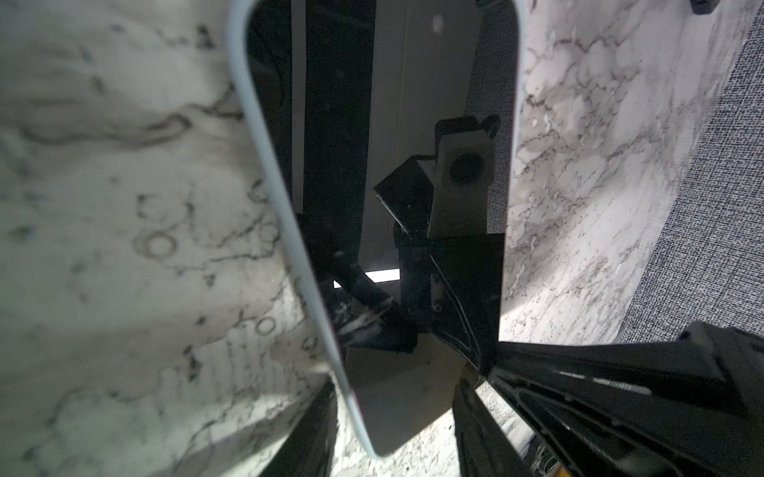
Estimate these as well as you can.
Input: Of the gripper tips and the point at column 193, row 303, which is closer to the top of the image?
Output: The point at column 193, row 303.
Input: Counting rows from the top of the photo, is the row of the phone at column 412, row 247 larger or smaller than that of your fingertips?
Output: Smaller.
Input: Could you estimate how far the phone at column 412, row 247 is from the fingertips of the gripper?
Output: 5.1 cm.
